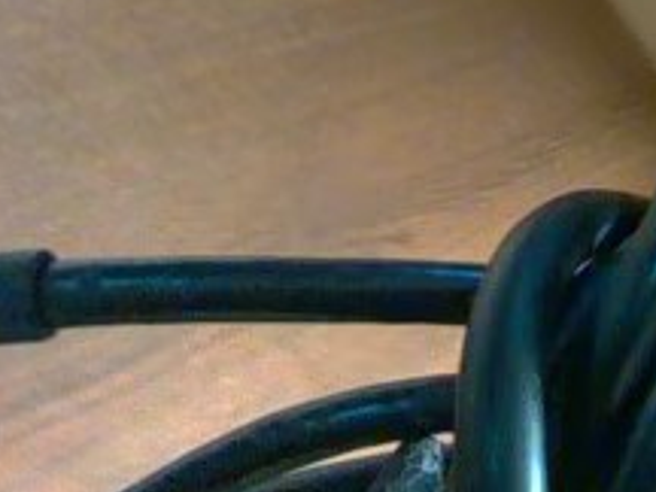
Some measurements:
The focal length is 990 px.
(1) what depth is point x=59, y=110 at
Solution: Roughly 0.506 metres from the viewpoint.
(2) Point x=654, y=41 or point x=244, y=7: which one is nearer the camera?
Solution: I'd say point x=244, y=7.
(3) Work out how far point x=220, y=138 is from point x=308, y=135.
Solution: Somewhere around 0.057 metres.
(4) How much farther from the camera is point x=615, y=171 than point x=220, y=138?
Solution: About 0.178 metres further away.
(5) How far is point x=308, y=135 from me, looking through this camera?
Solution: Looks like 0.581 metres.
